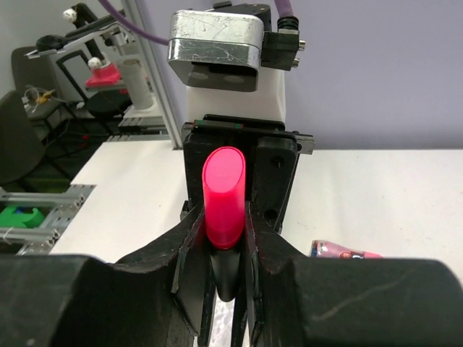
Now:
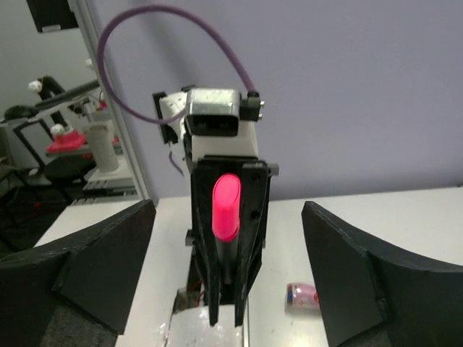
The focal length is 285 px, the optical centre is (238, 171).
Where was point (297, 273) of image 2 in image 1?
[325, 230]
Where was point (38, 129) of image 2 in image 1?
[79, 61]
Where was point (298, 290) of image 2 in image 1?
[324, 248]
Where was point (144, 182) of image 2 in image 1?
[174, 121]
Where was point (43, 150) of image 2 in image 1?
[83, 83]
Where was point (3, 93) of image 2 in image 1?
[45, 23]
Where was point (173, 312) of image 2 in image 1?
hidden
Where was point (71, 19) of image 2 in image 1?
out of view
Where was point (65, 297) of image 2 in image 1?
on the gripper
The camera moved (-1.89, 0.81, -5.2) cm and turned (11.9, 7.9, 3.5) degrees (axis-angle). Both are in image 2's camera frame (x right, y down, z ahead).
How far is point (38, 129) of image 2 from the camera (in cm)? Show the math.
Match in image 1: (79, 61)
Lens distortion: small
Without the rotation = (79, 61) rotated by (-11.9, -7.9, -3.5) degrees = (29, 129)
Disparity in x = 29 - 38 = -9 px, too small to triangulate
Estimated depth ≈ 192.1 cm
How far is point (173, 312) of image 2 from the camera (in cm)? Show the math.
Match in image 1: hidden, so can't triangulate
Estimated depth ≈ 59.3 cm
